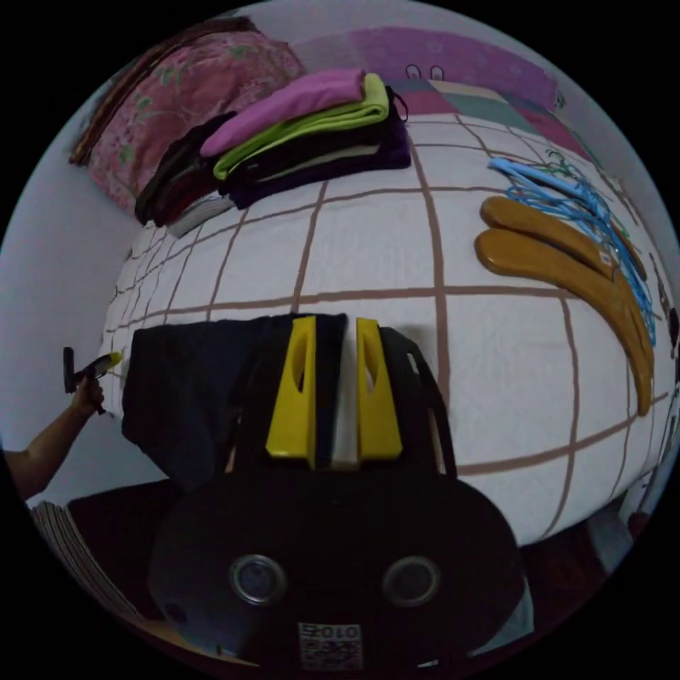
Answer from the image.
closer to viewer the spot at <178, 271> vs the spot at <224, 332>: The spot at <224, 332>
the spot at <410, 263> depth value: 27.1 cm
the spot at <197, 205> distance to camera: 43.5 cm
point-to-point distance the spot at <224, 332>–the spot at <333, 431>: 26.3 cm
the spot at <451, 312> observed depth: 24.0 cm
